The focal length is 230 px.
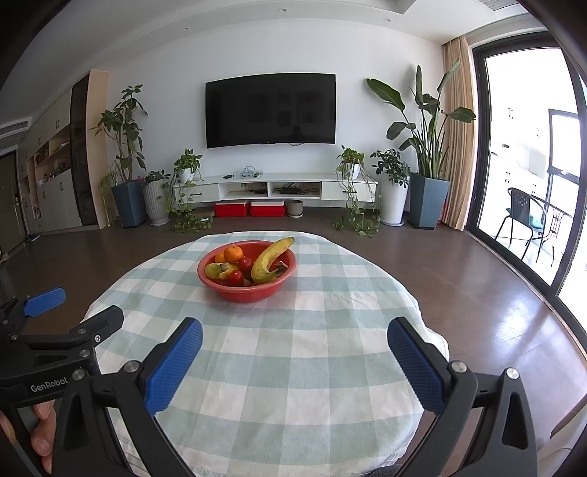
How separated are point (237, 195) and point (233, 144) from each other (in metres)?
0.556

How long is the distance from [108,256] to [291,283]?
2100mm

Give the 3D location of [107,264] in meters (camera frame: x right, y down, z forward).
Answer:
(-1.646, 0.090, 1.464)

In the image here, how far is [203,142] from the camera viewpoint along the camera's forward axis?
6.901 feet

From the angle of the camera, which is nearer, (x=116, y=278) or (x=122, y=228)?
(x=116, y=278)

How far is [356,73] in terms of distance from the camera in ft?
5.692

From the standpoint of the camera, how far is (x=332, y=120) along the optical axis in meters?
1.961

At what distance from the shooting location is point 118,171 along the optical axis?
2.003 m

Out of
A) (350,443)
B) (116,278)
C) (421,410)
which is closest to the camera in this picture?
(350,443)

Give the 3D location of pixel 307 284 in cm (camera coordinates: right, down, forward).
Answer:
(2.8, 6.2, 45.6)

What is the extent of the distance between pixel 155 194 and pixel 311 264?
2.225m

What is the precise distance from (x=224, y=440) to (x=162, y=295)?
33.1 cm

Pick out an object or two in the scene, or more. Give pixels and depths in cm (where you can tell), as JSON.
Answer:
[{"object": "TV wall", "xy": [269, 110], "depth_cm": 193.8}, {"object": "glass door", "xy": [532, 165]}, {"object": "banana", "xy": [268, 259], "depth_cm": 43.2}, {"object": "dark wooden floor", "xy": [495, 294]}]

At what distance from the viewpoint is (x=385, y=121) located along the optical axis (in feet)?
6.430

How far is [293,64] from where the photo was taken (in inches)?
67.68

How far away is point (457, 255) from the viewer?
160.4 centimetres

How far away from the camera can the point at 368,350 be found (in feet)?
0.991

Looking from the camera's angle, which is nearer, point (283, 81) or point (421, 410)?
point (421, 410)
